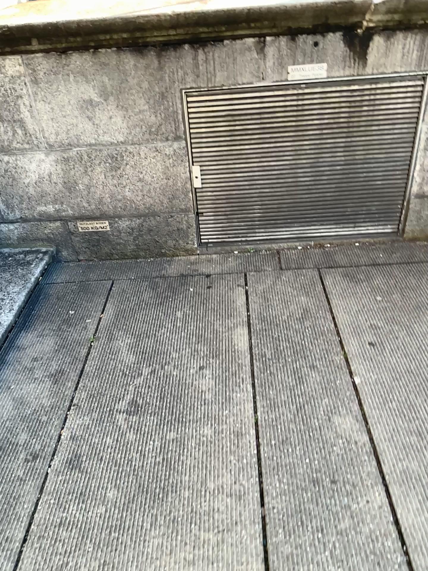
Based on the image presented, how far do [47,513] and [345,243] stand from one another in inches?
79.4

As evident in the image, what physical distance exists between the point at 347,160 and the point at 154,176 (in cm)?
103

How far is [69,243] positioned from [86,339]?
770 millimetres

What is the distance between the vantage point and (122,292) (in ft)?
8.44

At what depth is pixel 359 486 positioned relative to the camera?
153 cm

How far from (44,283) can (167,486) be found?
1482 millimetres

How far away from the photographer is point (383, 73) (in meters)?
2.20

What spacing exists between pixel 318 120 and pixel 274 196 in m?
0.45

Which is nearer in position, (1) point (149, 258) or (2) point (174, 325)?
(2) point (174, 325)

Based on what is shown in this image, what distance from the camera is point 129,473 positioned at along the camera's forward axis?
1639mm

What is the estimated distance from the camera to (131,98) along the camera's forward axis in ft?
7.56

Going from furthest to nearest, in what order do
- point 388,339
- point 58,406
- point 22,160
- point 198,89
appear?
point 22,160 → point 198,89 → point 388,339 → point 58,406

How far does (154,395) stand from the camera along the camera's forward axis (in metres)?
1.93

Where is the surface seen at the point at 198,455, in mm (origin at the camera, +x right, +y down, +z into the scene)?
(-52, 624, 1675)

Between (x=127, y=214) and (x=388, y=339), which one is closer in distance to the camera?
(x=388, y=339)

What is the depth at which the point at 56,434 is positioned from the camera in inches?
70.9

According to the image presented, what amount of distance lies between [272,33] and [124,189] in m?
1.08

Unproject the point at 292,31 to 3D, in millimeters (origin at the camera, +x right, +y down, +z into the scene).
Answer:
(353, -1108, 2107)

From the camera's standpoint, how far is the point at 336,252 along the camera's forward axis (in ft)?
8.85

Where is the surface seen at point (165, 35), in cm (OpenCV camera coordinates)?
(-21, -108, 209)

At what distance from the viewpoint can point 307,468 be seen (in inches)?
62.9

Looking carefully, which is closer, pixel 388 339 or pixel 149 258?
pixel 388 339

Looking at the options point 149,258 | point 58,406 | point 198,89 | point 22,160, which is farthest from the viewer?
point 149,258
